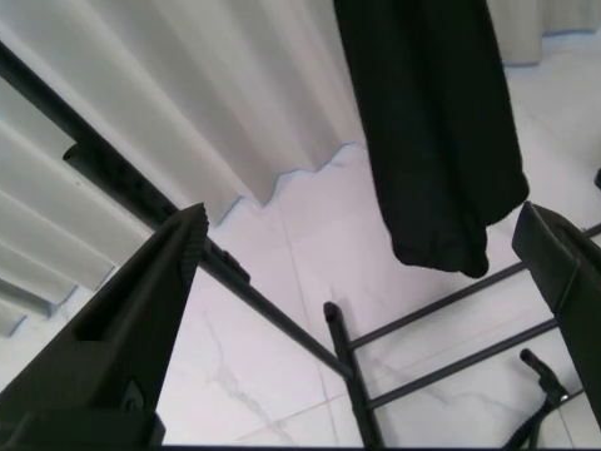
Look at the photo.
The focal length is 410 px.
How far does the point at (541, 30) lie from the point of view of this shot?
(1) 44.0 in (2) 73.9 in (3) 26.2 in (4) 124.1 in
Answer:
(1)
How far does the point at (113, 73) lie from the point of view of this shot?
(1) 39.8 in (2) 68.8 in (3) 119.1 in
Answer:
(1)
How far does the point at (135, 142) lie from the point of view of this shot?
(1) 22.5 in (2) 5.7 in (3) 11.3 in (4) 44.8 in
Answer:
(4)
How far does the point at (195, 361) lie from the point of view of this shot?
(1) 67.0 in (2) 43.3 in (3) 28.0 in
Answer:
(2)
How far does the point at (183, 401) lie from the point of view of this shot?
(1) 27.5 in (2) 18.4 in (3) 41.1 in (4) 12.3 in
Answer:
(3)
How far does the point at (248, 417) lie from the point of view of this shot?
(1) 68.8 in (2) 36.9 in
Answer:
(2)
